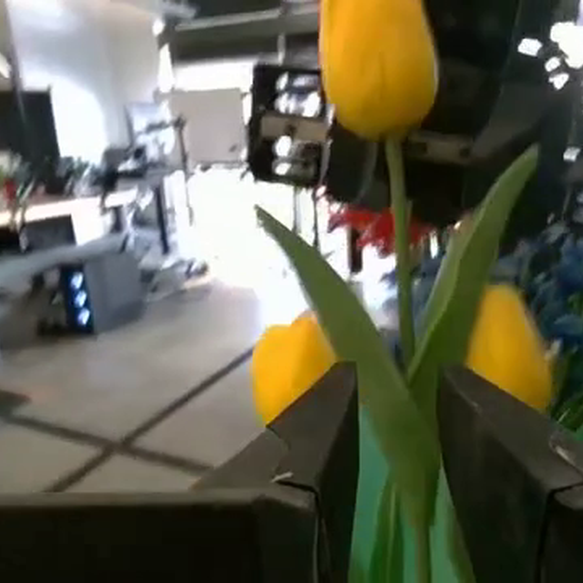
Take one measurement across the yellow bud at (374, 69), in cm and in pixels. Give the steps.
Actual span ≈ 3.5 cm
Edges: (321, 69), (436, 69)
Span in the image = 436 - 321 = 115 px
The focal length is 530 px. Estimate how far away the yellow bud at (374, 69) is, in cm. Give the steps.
Depth = focal length · actual span / span in the image = 530 · 3.5 / 115 = 16.1 cm
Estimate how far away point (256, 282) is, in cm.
445.8
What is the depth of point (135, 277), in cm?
366.9
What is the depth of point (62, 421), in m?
2.409
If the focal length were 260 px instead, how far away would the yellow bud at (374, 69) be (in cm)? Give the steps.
Depth = focal length · actual span / span in the image = 260 · 3.5 / 115 = 7.9 cm
